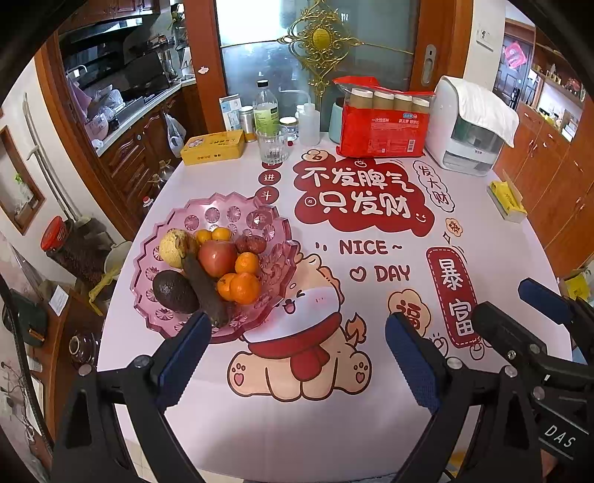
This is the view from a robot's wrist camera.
depth from camera for pixel (352, 395)
Roughly is fine.
Answer: 27 cm
How far off is pixel (249, 128) from whoever took this picture? Roughly is fine.
Answer: 62 cm
Say the depth of pixel (222, 402). Roughly is fine.
Answer: 26 cm
How far is pixel (135, 246) from where the picture was taken? Roughly is fine.
Answer: 43 cm
Check whether pixel (216, 298) lies at a greater depth than pixel (355, 263).
Answer: No
Need depth of pixel (254, 351) from the camera. Roughly is fine.
Answer: 31 cm
